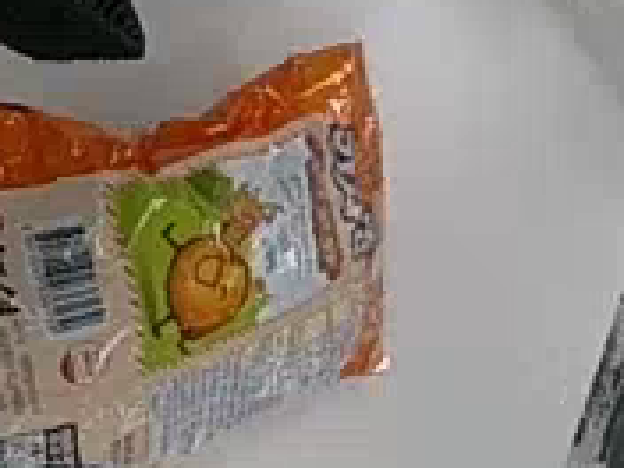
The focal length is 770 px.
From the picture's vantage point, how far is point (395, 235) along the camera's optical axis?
43.5 cm

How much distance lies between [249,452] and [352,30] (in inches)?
8.78

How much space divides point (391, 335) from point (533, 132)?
0.565 ft

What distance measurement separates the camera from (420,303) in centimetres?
45.1

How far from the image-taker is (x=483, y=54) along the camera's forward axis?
46.6cm

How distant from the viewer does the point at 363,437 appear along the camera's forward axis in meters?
0.436

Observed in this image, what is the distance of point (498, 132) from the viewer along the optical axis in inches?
18.88

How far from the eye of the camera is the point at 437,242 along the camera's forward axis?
0.456m

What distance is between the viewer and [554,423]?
0.541 metres

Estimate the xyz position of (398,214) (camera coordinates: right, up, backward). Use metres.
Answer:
(0.050, 0.011, -0.436)

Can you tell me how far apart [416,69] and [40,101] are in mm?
205

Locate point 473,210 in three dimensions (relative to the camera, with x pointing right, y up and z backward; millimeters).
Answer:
(101, 14, -473)

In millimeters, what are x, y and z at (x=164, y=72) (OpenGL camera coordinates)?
(-62, 70, -348)

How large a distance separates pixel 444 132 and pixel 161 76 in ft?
0.580

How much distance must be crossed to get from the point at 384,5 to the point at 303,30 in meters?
0.056

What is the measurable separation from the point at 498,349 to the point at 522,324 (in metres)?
0.028

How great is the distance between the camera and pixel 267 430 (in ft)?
1.303

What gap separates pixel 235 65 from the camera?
1.208 ft
